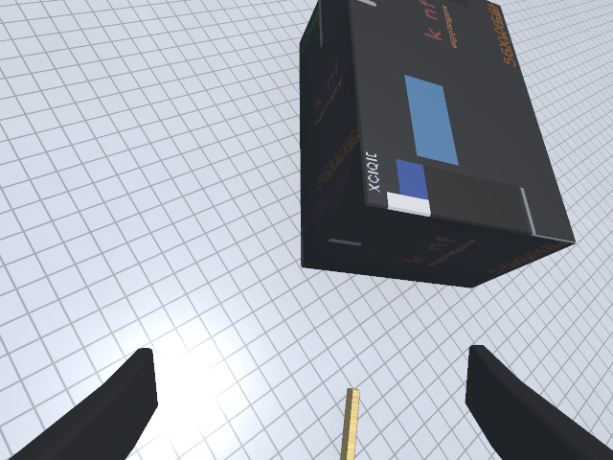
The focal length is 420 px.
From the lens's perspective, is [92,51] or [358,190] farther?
[92,51]

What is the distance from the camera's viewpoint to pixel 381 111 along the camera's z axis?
164 millimetres

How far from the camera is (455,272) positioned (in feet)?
0.671

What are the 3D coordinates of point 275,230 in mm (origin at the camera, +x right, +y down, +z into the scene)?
(-15, 0, 199)

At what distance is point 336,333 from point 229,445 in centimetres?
6.3

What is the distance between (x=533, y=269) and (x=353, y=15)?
17.9 cm

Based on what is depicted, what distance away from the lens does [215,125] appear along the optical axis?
212mm

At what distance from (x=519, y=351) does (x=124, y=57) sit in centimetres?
25.3

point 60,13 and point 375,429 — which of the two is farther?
point 60,13

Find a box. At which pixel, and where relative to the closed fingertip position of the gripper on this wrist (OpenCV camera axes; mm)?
(420, 145), offset (43, -76, 42)

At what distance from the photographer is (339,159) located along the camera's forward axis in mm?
170

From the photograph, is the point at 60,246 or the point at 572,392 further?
the point at 572,392

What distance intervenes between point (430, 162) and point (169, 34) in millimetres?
158

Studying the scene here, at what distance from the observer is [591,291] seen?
10.34 inches

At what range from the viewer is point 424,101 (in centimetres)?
17.6

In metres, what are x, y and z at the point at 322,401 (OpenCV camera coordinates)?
(0.007, 0.071, 0.174)

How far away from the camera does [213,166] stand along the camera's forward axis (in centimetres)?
20.2

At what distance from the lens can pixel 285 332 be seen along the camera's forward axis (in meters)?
0.181
